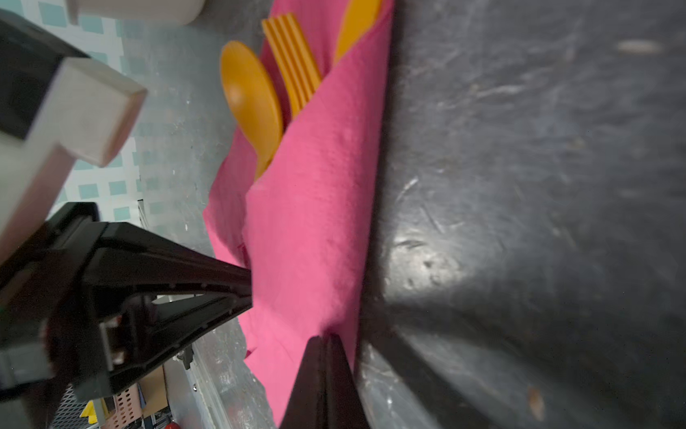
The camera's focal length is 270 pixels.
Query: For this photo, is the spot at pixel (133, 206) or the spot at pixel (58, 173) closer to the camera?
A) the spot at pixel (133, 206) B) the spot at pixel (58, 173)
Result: B) the spot at pixel (58, 173)
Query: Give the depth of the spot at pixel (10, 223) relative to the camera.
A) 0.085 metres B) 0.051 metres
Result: A) 0.085 metres
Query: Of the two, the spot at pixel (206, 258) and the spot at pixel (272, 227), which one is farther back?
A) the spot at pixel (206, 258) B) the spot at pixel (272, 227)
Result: A) the spot at pixel (206, 258)
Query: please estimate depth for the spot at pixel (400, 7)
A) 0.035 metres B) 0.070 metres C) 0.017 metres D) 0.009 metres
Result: B) 0.070 metres
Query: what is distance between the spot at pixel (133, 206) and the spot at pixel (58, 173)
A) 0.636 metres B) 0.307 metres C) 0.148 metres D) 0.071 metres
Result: A) 0.636 metres
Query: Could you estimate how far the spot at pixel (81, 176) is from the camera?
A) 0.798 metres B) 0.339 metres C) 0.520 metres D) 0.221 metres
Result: C) 0.520 metres
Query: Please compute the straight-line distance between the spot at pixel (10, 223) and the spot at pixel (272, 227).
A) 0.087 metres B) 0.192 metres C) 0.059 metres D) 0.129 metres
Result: A) 0.087 metres
